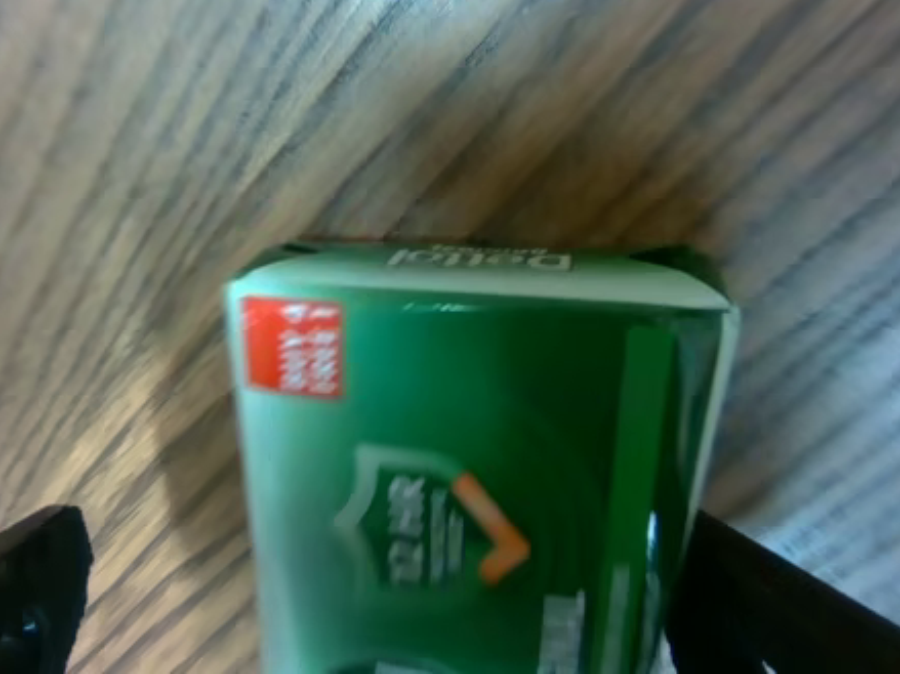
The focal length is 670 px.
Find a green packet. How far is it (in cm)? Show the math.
Location: (478, 396)
Edges: (244, 458), (708, 458)
Size in pixels = 708 - 244 = 464 px
Real size ≈ 5.1 cm
Distance from the camera = focal length · real size / size in pixels = 670 · 5.1 / 464 = 7.4 cm
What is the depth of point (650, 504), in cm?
6.8
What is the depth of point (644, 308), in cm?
6.3
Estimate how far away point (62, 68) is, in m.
0.102
